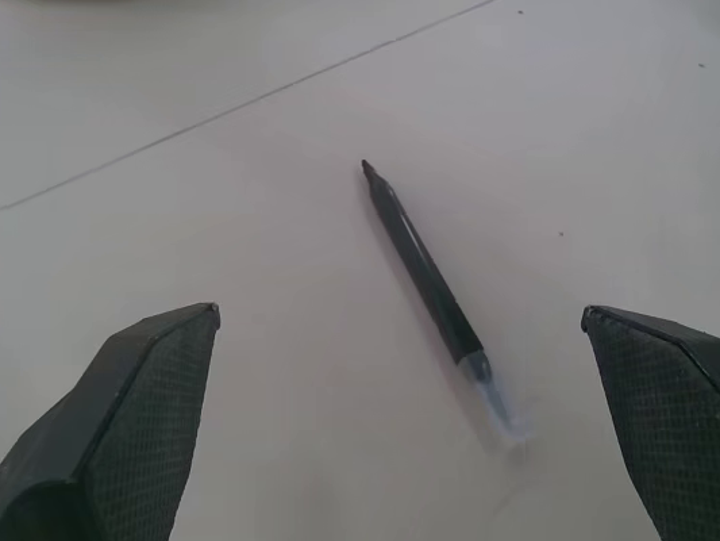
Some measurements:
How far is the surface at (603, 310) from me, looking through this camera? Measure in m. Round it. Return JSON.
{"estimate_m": 0.10}
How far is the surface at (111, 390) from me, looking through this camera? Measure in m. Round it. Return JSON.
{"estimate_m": 0.06}
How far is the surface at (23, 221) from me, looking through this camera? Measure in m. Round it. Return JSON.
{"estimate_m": 0.22}
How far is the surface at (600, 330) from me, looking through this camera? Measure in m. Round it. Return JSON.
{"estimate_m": 0.10}
